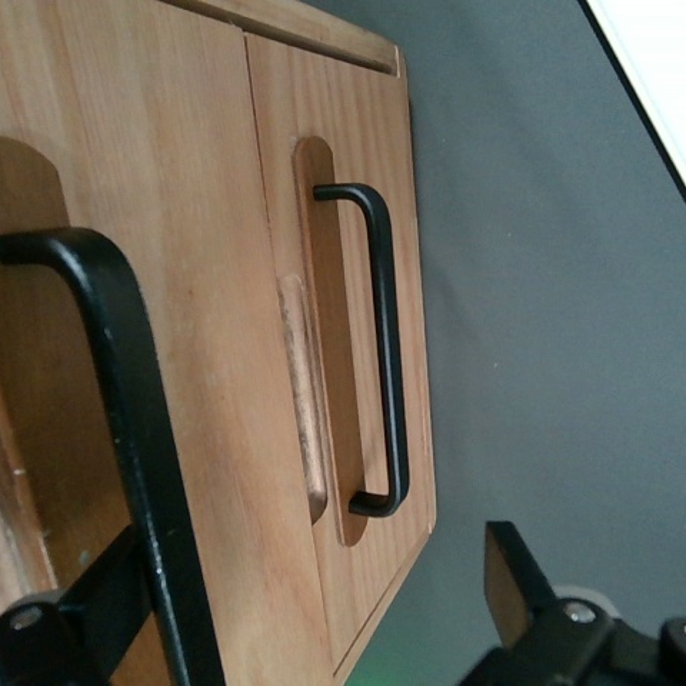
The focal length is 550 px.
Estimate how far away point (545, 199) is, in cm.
33.2
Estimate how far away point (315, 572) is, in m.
0.27
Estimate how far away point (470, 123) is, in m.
0.34
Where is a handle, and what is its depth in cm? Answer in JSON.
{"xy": [97, 275], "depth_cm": 11.6}
